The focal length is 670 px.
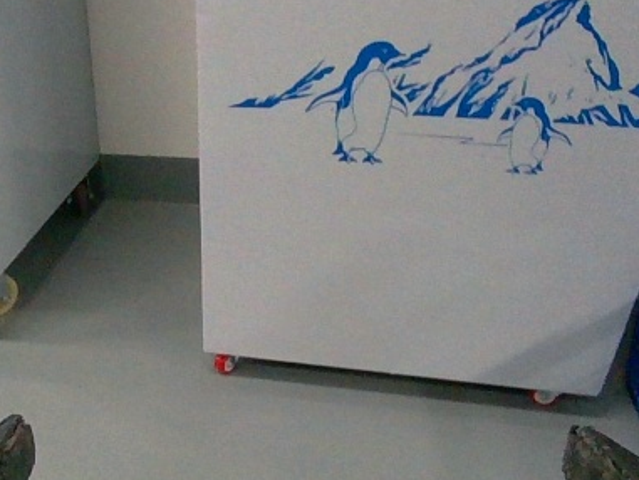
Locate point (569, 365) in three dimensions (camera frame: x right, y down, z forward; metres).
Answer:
(0.300, 0.153, 0.839)

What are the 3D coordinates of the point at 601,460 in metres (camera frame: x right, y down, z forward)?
(0.038, 0.030, 0.094)

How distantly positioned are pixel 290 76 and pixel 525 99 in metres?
0.233

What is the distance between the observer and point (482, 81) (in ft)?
2.288

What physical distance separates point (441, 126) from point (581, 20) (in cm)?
15.2

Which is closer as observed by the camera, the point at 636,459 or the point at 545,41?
the point at 636,459

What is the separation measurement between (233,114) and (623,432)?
0.617 m

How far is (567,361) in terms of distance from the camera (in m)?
0.837

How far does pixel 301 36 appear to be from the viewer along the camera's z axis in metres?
0.688

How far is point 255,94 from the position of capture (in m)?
0.714

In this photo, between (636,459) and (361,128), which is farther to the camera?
(361,128)

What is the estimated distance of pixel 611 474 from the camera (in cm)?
9.1

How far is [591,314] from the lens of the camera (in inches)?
31.89

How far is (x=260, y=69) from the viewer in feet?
2.305

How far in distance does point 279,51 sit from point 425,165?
0.194 m

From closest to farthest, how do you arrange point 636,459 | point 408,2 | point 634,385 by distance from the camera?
1. point 636,459
2. point 408,2
3. point 634,385

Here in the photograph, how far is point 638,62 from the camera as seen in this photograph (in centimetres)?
67.7
